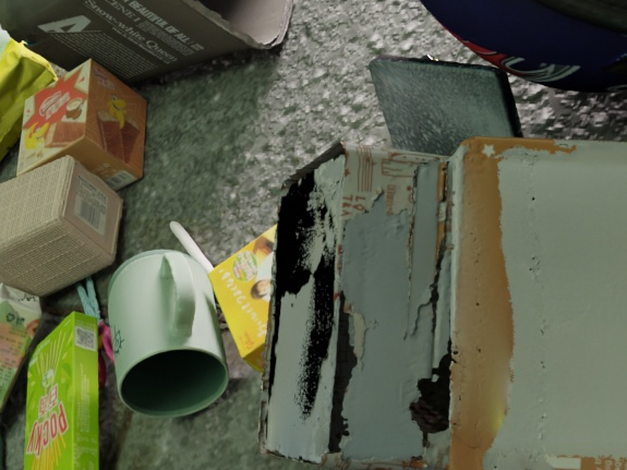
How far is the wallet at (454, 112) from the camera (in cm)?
61.3
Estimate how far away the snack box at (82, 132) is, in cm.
93.9
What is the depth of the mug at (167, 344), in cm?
74.2
